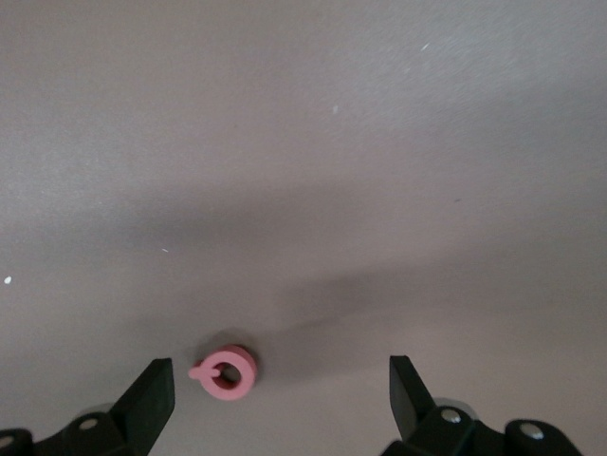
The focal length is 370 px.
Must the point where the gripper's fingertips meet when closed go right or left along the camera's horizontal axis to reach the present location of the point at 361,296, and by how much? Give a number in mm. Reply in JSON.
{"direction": "right", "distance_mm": 43}

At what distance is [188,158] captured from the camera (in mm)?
196

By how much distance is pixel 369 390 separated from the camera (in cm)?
22.1

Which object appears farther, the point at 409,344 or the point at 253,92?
the point at 409,344

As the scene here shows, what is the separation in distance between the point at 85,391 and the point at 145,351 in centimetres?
5.0

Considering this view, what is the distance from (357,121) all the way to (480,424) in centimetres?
14.2

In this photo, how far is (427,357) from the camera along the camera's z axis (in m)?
0.21

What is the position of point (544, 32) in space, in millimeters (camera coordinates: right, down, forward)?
(116, -96, 177)

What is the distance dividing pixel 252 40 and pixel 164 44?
0.148ft

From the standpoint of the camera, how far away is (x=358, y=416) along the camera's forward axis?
225 millimetres

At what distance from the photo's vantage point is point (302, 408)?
225mm

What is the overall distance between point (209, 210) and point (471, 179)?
14.2 cm

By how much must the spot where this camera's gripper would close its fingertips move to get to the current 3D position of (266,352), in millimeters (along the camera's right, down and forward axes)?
(-12, 14, 55)

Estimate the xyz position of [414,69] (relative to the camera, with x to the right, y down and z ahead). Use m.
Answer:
(0.055, -0.080, 0.183)

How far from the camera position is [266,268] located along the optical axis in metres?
0.21

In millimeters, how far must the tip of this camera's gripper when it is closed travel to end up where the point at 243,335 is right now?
59

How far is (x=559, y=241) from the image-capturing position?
198 millimetres

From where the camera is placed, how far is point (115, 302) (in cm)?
21.5

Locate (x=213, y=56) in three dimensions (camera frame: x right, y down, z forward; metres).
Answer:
(-0.047, -0.087, 0.185)

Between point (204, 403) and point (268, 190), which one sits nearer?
point (268, 190)

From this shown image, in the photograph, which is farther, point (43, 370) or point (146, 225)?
point (43, 370)

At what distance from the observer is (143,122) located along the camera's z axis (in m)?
0.19

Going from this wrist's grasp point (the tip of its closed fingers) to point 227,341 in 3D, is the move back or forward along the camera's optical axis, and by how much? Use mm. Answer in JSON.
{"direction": "forward", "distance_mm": 54}

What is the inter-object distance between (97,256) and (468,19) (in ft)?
0.77

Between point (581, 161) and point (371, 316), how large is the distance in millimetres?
138
